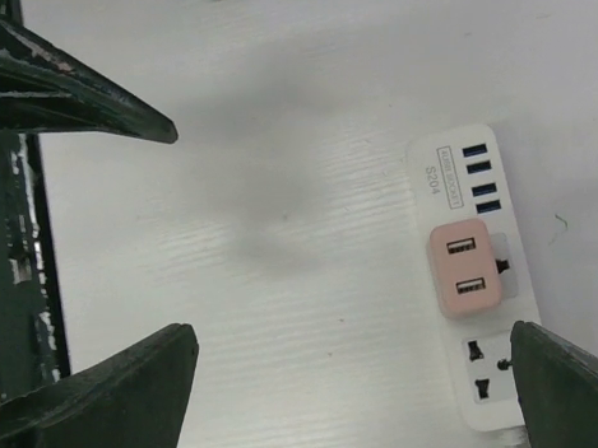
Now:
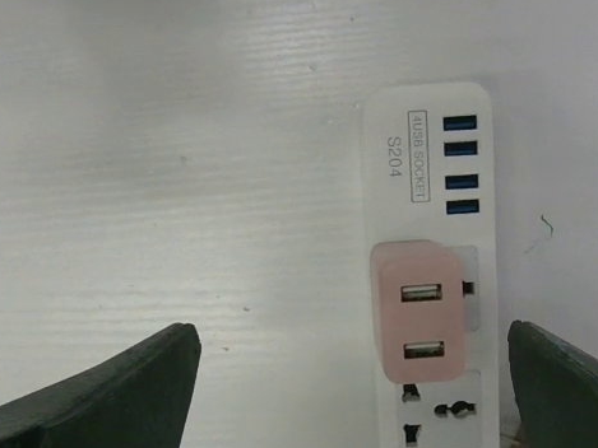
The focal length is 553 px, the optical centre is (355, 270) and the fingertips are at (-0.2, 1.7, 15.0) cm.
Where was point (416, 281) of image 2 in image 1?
[456, 239]
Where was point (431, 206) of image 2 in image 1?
[465, 210]
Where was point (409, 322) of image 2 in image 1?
[456, 268]
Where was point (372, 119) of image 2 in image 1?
[413, 158]
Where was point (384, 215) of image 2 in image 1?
[432, 221]
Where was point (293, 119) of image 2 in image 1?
[359, 177]
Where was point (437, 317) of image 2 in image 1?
[476, 263]
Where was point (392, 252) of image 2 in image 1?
[439, 233]
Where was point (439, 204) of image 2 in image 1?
[470, 207]
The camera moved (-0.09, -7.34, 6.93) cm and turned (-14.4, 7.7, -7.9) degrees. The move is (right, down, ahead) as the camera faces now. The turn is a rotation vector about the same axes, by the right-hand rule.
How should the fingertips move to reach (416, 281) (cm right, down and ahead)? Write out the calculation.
Match in image 1: (456, 239)
Lens distortion: small
Without the rotation = (456, 239) rotated by (14.4, -7.7, 7.9) degrees = (396, 106)
Parallax in y = 106 - 281 = -175 px
Pixels from centre = 106 - 270 = -164 px
Depth = (focal length * move down - pixels from centre * move ahead) / parallax = (553 * (-7.34) - (-164) * 6.93) / (-175) = (-4059.02 - (-1136.52)) / (-175) = -2922.5 / (-175) = 16.7 cm
Right of the camera = (x - centre x) * depth / focal length = (416 - 355) * 16.7 / 553 = 1.8 cm
Down from the camera = (y - centre y) * depth / focal length = (281 - 270) * 16.7 / 553 = 0.3 cm
Offset = (right, down, depth) - fingertips = (1.8, 0.3, 16.7) - (-0.2, 1.7, 15.0) = (2.0, -1.4, 1.7) cm
Between the fingers? no
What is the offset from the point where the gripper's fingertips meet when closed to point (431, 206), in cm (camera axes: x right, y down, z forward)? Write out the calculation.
Match in image 1: (465, 210)
Lens distortion: small
Without the rotation = (465, 210) rotated by (14.4, -7.7, 7.9) degrees = (411, 77)
Parallax in y = 77 - 206 = -129 px
Pixels from centre = 77 - 270 = -193 px
Depth = (focal length * move down - pixels from centre * move ahead) / parallax = (553 * (-7.34) - (-193) * 6.93) / (-129) = (-4059.02 - (-1337.49)) / (-129) = -2721.53 / (-129) = 21.1 cm
Right of the camera = (x - centre x) * depth / focal length = (431 - 355) * 21.1 / 553 = 2.9 cm
Down from the camera = (y - centre y) * depth / focal length = (206 - 270) * 21.1 / 553 = -2.4 cm
Offset = (right, down, depth) - fingertips = (2.9, -2.4, 21.1) - (-0.2, 1.7, 15.0) = (3.1, -4.1, 6.1) cm
Between the fingers? no
